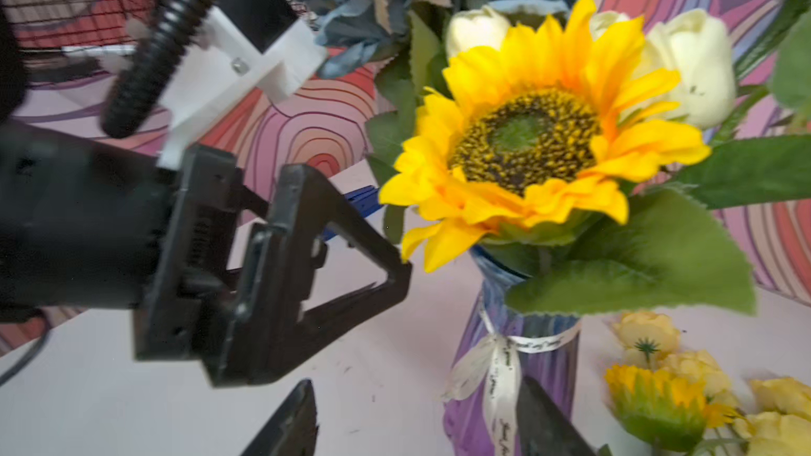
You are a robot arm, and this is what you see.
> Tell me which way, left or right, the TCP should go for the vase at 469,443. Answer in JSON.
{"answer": "right"}
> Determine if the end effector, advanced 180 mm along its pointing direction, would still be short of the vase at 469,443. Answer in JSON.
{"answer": false}
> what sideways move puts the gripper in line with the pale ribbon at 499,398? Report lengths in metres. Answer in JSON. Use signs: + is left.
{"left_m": -0.042}
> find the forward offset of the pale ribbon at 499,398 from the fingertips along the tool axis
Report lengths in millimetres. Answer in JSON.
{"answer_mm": 64}
